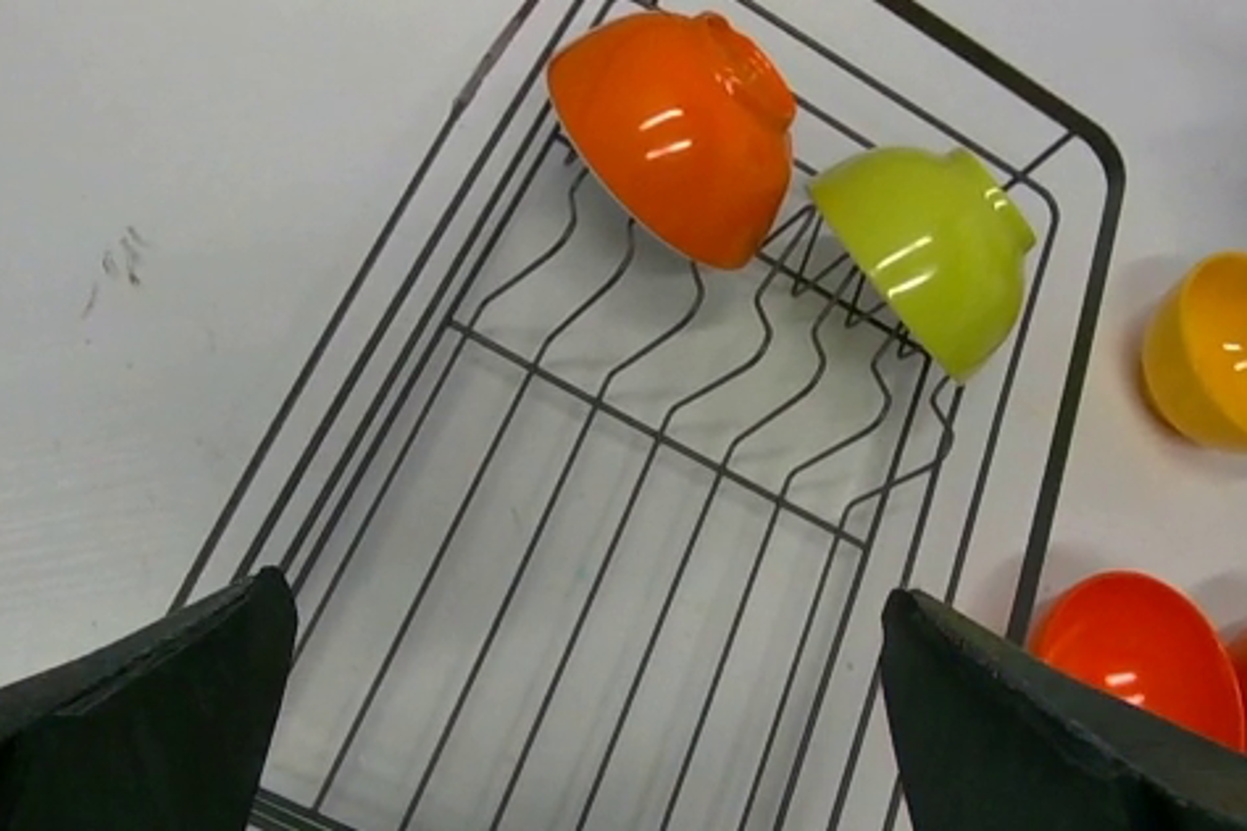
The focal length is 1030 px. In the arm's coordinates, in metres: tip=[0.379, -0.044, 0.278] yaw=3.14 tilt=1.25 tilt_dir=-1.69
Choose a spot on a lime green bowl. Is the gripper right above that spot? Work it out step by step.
Lime green bowl: pixel (924, 251)
Going straight down, the gripper lands at: (385, 761)
Gap right in the picture ≈ 0.175 m
Gap up in the picture ≈ 0.187 m
Picture right, in the arm's axes = (cos(yaw), sin(yaw)) = (cos(3.14), sin(3.14)) = (-1.000, 0.002)
Picture up, in the arm's axes = (-sin(yaw), cos(yaw)) = (-0.002, -1.000)
Move = gap right × picture right + gap up × picture up = 0.175 × (-1.000, 0.002) + 0.187 × (-0.002, -1.000) = (-0.175, -0.187) m
Goal = tip + move = (0.379, -0.044) + (-0.175, -0.187) = (0.204, -0.231) m
Distance to move = √((-0.175)² + (-0.187)²) = 0.256 m
Lined up (within 0.02 m)? 0.256 ≥ 0.02, so no
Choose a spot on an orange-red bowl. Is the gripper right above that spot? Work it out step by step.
Orange-red bowl: pixel (677, 130)
Going straight down, the gripper lands at: (385, 761)
Gap right in the picture ≈ 0.075 m
Gap up in the picture ≈ 0.220 m
Picture right, in the arm's axes = (cos(yaw), sin(yaw)) = (cos(3.14), sin(3.14)) = (-1.000, 0.002)
Picture up, in the arm's axes = (-sin(yaw), cos(yaw)) = (-0.002, -1.000)
Move = gap right × picture right + gap up × picture up = 0.075 × (-1.000, 0.002) + 0.220 × (-0.002, -1.000) = (-0.075, -0.220) m
Goal = tip + move = (0.379, -0.044) + (-0.075, -0.220) = (0.304, -0.264) m
Distance to move = √((-0.075)² + (-0.220)²) = 0.232 m
Lined up (within 0.02 m)? 0.232 ≥ 0.02, so no
